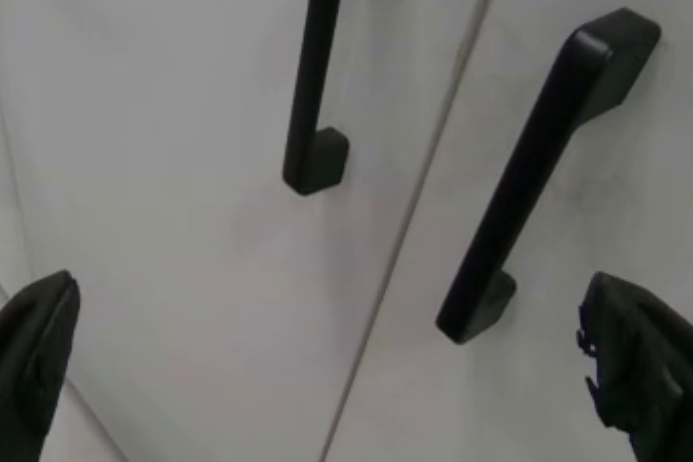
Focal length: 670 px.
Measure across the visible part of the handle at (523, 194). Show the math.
Actual span ≈ 8.8 cm
Edges: (445, 332), (629, 11)
Span in the image = √((629 - 445)² + (332 - 11)²) = 370 px
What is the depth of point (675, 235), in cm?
14.6
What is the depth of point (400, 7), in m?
0.18
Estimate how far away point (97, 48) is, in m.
0.36
